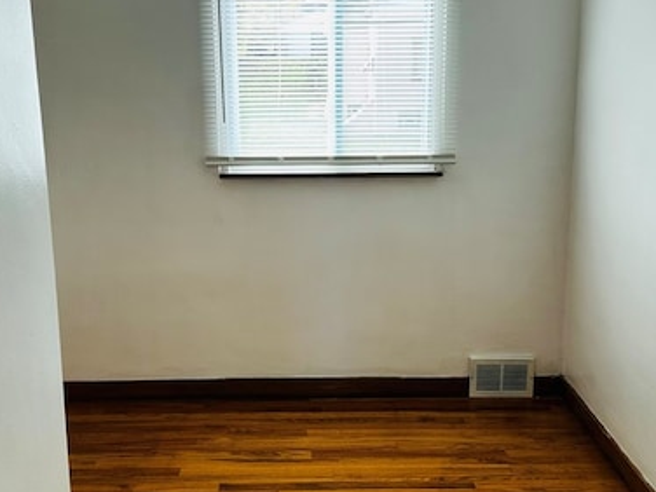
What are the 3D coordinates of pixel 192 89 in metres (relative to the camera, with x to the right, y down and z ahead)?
(-0.58, -0.67, 3.40)

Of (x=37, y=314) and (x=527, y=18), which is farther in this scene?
(x=527, y=18)

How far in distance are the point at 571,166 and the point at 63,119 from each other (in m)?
2.23

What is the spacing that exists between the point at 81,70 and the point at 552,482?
2523 millimetres

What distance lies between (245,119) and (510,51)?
118 cm

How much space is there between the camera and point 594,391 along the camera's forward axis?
11.0 ft

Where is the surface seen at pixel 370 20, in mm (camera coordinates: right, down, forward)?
(179, -946, 3321)

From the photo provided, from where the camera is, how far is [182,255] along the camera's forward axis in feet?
11.8

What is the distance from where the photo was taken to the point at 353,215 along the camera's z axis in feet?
11.7

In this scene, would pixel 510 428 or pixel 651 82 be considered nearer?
pixel 651 82

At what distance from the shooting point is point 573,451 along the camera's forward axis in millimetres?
3229

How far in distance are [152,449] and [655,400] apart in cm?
193

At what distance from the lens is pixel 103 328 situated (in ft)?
12.0

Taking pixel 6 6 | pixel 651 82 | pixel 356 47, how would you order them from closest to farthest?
pixel 6 6, pixel 651 82, pixel 356 47

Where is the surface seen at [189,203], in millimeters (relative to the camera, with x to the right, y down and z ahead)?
(-616, -190, 3532)

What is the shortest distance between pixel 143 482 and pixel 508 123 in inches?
83.0

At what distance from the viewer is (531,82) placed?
345cm

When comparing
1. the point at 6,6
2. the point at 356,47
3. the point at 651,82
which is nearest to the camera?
the point at 6,6

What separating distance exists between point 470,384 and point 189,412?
130 centimetres

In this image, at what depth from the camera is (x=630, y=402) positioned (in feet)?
9.71

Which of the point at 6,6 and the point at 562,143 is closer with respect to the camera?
the point at 6,6

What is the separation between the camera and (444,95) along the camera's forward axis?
3.41 metres

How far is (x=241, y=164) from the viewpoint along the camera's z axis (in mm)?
3459
